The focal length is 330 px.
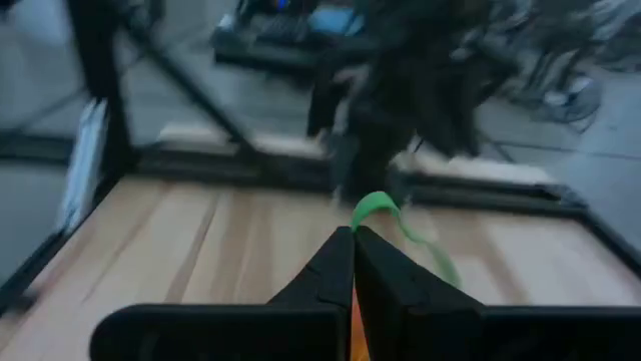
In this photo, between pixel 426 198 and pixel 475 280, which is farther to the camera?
pixel 426 198

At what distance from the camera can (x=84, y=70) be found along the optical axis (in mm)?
379

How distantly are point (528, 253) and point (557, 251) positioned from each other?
0.05 m

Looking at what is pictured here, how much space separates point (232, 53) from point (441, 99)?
2.575ft

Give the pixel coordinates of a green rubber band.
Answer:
(374,201)

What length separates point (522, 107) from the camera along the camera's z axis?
11.339 ft

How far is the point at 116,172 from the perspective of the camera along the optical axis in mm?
454

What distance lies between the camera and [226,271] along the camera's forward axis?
0.35 metres

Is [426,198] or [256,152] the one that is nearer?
[256,152]

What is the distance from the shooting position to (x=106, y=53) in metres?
0.38

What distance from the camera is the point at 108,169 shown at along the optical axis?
0.44 m

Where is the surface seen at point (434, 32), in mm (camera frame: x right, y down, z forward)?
(89, -120, 259)

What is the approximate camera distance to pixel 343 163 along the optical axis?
47.8 centimetres

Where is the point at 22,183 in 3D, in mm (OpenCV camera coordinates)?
(-390, 1, 416)

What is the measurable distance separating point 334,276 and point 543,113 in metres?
4.10

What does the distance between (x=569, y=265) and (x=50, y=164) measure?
2.408ft

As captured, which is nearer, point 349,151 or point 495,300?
point 495,300

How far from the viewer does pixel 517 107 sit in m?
3.47
